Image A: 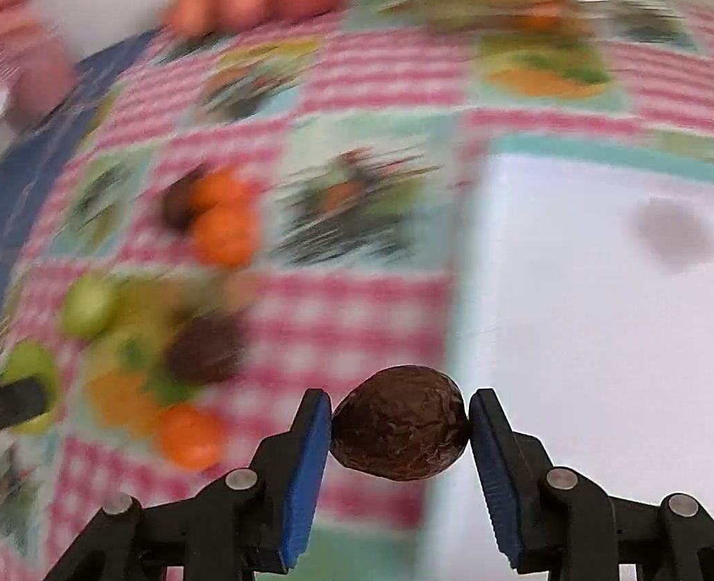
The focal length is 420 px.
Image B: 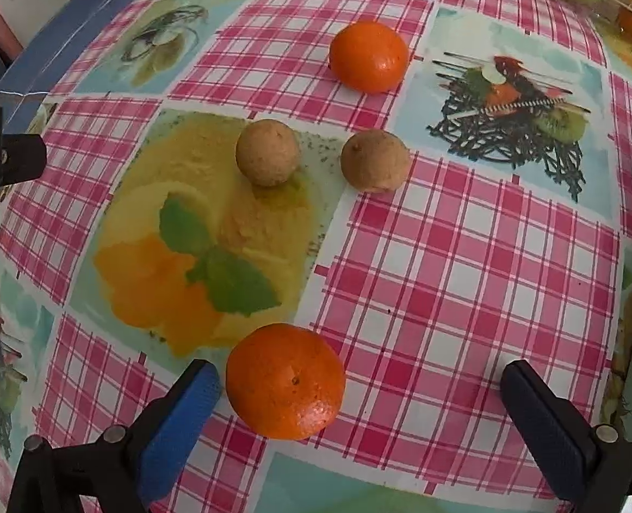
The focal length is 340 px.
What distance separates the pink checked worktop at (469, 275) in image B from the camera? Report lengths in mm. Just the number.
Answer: 112
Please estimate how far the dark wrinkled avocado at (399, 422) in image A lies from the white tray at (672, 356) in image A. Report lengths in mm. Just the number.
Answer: 148
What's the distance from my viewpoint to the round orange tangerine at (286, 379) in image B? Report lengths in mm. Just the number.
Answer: 84
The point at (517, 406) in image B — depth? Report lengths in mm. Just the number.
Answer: 83
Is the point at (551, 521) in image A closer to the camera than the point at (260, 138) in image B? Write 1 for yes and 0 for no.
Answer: 1
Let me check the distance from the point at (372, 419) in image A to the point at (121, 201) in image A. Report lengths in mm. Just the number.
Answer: 299
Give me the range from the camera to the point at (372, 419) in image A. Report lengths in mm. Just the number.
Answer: 111
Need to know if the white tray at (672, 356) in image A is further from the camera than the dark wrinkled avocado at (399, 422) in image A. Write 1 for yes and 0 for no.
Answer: 1
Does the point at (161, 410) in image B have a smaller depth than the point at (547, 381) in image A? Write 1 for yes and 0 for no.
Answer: 1
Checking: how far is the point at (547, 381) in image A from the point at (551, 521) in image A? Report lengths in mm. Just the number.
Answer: 117
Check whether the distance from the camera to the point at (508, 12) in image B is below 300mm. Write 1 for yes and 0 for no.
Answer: 1
